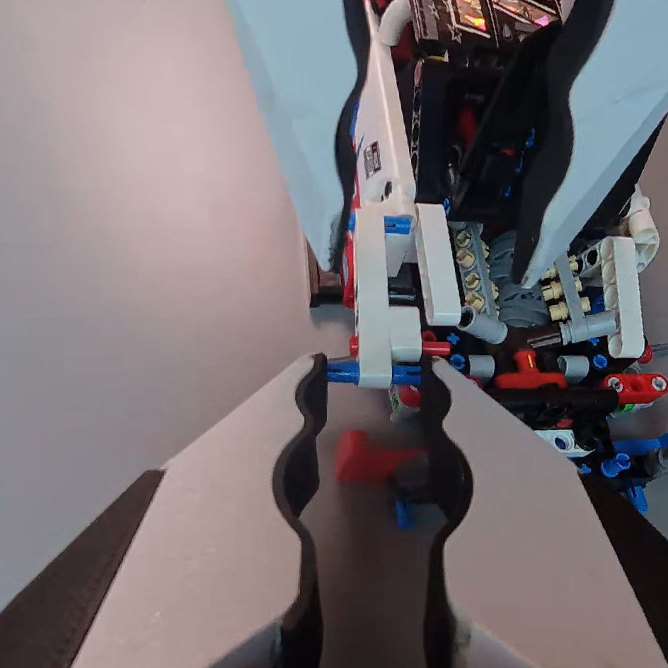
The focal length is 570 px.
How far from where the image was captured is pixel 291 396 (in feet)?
0.377

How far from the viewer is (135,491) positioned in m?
0.090

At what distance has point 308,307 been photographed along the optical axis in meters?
0.204

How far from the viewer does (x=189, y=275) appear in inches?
8.03

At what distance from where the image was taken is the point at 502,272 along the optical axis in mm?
185

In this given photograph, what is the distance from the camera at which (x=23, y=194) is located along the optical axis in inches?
8.33

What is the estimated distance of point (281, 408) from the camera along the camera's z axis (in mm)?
111

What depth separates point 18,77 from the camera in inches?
9.47
